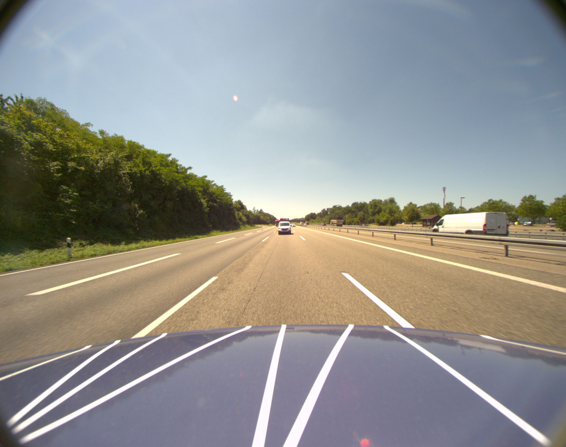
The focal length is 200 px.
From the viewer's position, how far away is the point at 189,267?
26.1 feet

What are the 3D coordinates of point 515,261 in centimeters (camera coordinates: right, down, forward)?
(886, 136, 760)

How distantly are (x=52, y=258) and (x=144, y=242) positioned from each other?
8.46 m

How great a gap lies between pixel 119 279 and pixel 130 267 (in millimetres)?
2113

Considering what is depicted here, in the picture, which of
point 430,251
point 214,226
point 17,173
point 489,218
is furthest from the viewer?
point 214,226

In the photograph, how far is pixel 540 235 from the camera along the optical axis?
14.7 m

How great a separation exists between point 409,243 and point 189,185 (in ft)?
95.5

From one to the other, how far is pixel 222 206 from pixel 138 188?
998 inches

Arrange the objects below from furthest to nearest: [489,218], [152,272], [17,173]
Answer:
1. [489,218]
2. [17,173]
3. [152,272]

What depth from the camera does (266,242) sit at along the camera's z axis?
1723 cm

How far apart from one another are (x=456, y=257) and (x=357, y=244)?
5.54 m

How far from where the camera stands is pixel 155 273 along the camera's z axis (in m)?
6.96

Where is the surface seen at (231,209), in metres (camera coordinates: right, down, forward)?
(-14.50, -4.55, 54.75)

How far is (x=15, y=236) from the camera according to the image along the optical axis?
1091cm

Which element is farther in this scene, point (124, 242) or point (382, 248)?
point (124, 242)

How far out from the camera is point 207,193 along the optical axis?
41622 mm

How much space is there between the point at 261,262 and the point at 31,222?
14139mm

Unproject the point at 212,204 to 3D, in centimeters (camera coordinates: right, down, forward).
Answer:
(-1459, -438, 4040)

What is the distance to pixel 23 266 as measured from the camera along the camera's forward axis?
8.01 metres

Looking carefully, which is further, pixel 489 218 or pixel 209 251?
pixel 489 218

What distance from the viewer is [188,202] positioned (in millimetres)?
30086

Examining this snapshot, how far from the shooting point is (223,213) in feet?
155

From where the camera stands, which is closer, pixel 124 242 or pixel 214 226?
pixel 124 242
